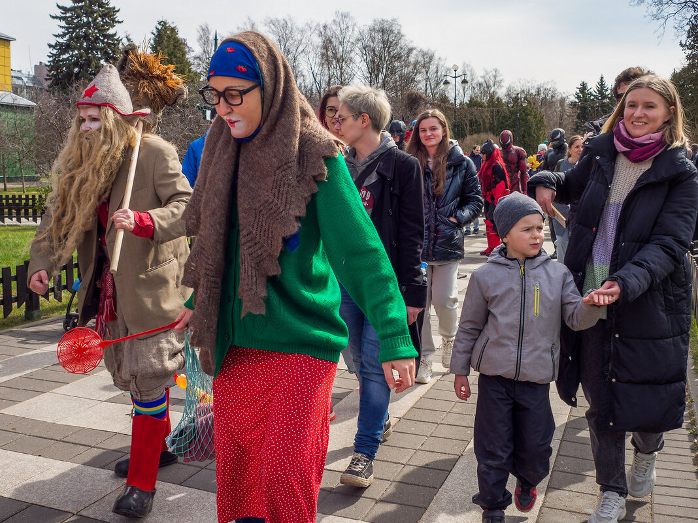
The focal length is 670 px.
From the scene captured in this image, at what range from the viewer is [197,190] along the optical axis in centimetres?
243

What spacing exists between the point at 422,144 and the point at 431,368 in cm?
178

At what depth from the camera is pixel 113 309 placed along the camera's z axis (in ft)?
10.8

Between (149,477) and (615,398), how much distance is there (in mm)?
2208

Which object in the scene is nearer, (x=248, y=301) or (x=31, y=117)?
(x=248, y=301)

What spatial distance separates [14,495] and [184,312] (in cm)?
160

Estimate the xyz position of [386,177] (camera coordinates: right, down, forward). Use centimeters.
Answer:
(21, -46, 364)

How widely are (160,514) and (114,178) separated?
1.64 meters

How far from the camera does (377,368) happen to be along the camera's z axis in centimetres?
358

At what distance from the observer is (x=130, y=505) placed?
3.07 metres

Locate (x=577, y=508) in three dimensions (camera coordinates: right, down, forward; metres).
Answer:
(1.10, 1.18, 3.19)

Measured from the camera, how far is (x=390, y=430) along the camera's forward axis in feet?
13.5

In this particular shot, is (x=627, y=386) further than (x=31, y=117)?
No

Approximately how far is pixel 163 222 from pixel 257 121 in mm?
1021

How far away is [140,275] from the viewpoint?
125 inches

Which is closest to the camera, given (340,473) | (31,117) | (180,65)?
(340,473)

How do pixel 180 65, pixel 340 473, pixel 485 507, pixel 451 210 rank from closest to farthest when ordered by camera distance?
pixel 485 507, pixel 340 473, pixel 451 210, pixel 180 65

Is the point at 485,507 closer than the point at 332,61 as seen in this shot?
Yes

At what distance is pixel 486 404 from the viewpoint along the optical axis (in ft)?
9.81

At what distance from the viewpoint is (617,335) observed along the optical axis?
2982mm

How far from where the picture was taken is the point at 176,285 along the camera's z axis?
3.35 m

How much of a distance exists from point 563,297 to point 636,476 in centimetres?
106

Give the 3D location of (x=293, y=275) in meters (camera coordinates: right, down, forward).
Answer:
(-0.18, 0.05, 2.17)
